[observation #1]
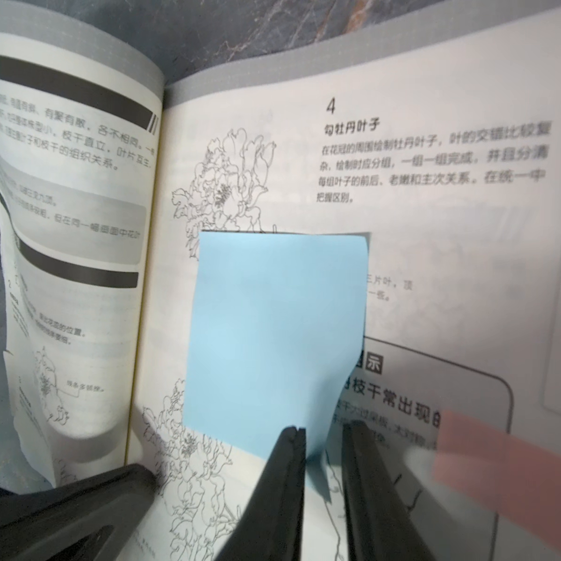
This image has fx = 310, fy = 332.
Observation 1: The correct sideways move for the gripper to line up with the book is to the right.
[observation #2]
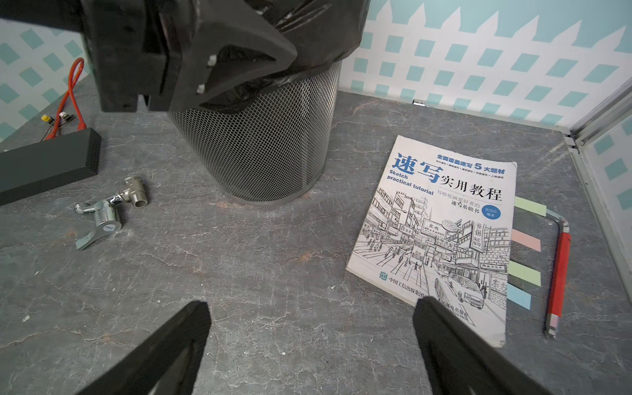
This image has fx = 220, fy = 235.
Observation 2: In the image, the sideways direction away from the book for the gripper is left.
